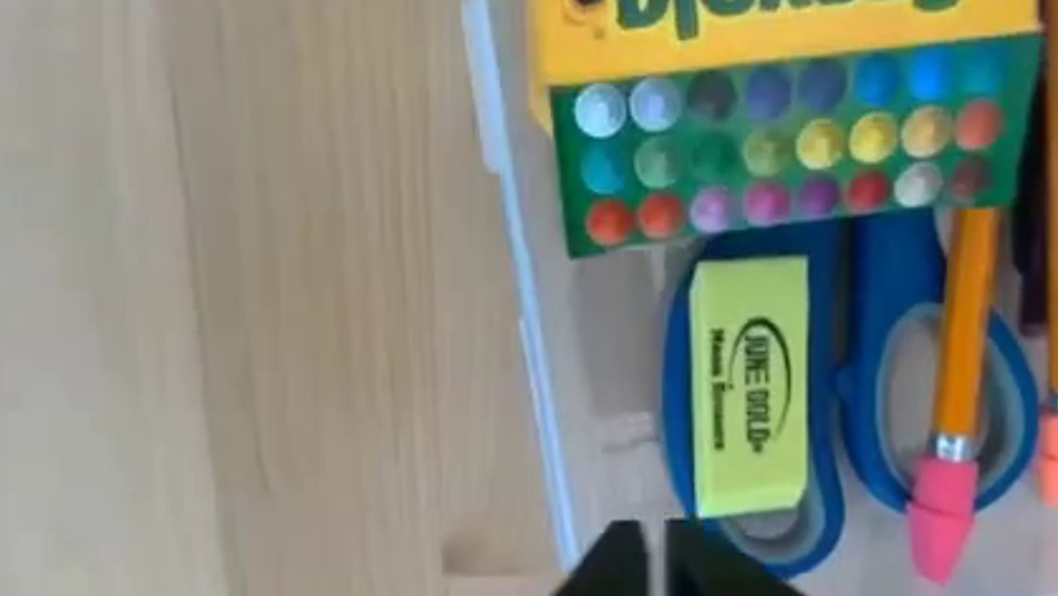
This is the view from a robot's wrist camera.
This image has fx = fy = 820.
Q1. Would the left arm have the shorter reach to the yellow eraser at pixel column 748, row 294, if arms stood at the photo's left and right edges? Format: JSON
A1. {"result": "no"}

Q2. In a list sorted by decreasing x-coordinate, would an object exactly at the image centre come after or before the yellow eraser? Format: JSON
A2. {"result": "after"}

